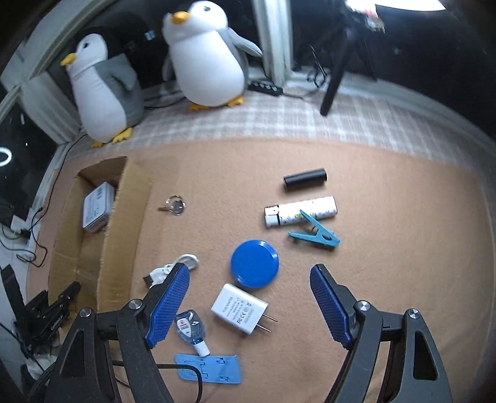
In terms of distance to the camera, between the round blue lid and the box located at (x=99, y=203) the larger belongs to the box.
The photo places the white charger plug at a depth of 0.165 m.
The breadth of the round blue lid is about 0.049 m.
